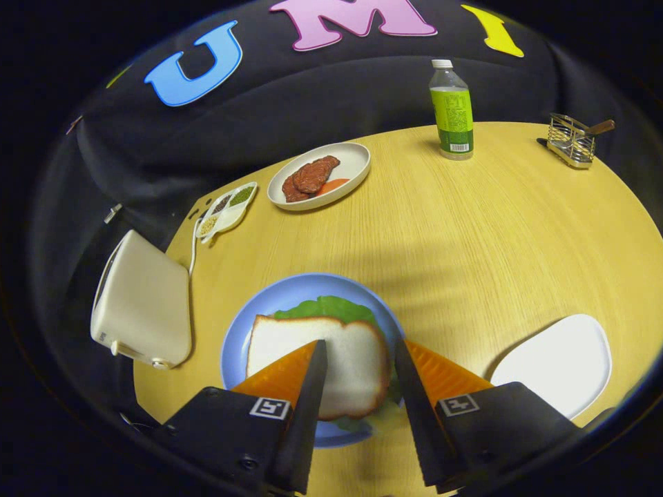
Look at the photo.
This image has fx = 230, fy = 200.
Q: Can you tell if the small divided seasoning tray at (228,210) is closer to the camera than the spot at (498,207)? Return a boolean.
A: false
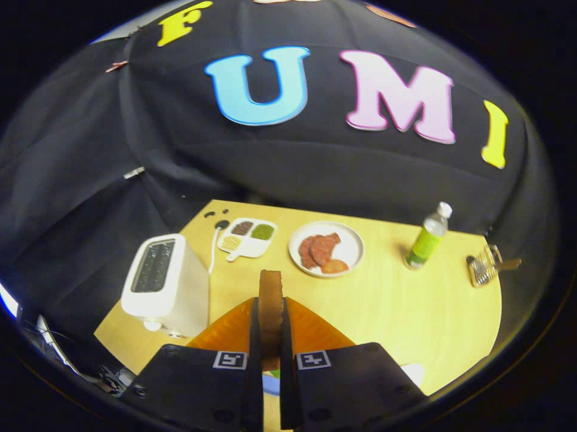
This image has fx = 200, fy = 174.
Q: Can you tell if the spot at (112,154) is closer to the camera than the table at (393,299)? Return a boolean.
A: false
